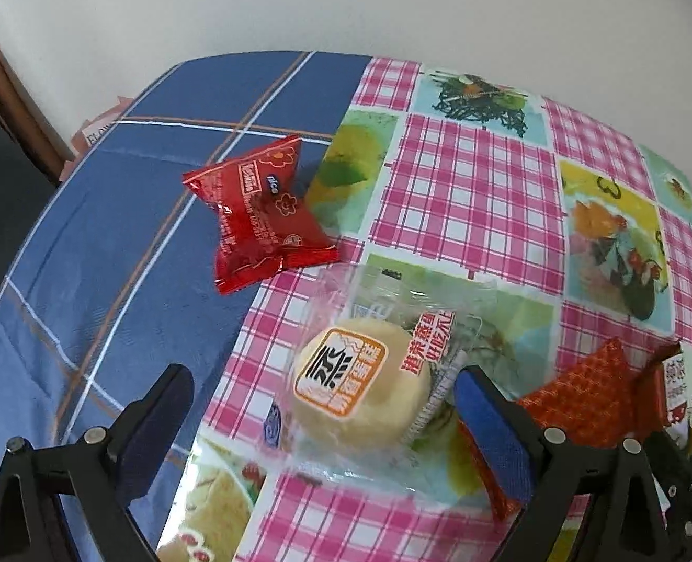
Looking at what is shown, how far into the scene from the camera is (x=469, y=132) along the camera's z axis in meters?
0.212

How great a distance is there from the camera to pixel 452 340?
0.509 ft

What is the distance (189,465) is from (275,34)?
1.395ft

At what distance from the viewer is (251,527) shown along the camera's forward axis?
118 mm

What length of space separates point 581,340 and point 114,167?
0.394 metres

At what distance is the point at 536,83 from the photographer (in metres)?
0.236

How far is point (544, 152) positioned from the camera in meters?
0.201

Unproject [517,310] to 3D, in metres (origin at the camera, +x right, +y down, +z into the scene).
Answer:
(0.094, 0.016, 0.158)

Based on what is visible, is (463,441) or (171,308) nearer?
(463,441)

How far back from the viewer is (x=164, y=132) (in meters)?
0.249

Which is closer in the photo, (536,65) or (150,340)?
(150,340)

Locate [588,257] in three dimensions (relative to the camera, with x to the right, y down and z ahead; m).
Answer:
(0.159, -0.015, 0.166)

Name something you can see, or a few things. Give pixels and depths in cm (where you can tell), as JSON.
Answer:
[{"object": "small red candy packet", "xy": [260, 216], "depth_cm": 14.8}, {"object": "clear wrapper", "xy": [365, 382]}]

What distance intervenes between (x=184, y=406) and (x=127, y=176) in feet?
0.775

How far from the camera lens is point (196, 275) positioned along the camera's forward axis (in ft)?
0.587

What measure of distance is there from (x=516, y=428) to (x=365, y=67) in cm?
30.1

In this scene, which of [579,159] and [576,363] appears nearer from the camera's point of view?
[576,363]

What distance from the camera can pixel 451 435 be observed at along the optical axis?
0.135 meters
